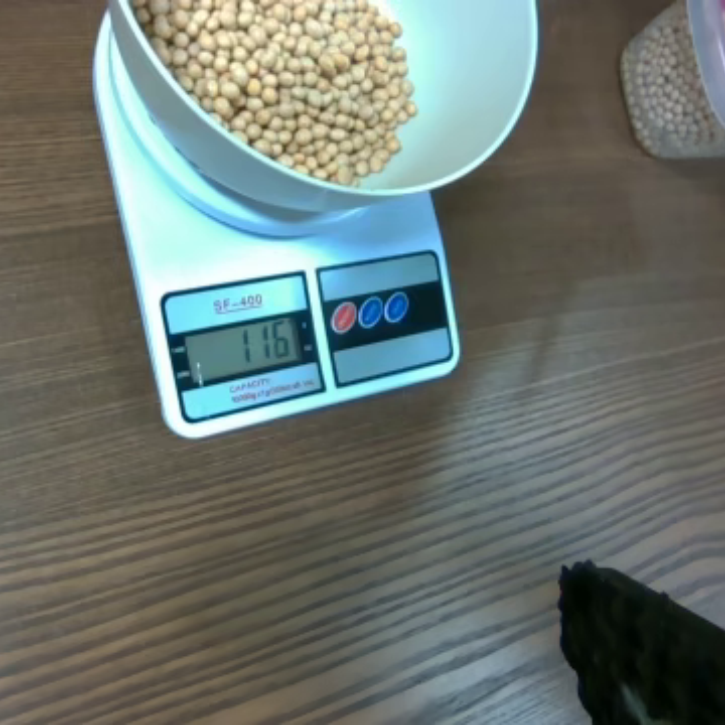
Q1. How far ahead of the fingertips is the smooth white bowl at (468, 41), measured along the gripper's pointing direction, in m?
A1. 0.239 m

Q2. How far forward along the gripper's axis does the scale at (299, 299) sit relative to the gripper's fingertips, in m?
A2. 0.206 m

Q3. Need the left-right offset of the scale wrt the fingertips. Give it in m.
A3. right: 0.010 m

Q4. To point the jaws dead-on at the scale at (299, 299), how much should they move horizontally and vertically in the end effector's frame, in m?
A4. right: 0.010 m and down: 0.031 m

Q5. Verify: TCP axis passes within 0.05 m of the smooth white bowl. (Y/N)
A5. N

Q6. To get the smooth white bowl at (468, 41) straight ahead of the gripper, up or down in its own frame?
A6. up

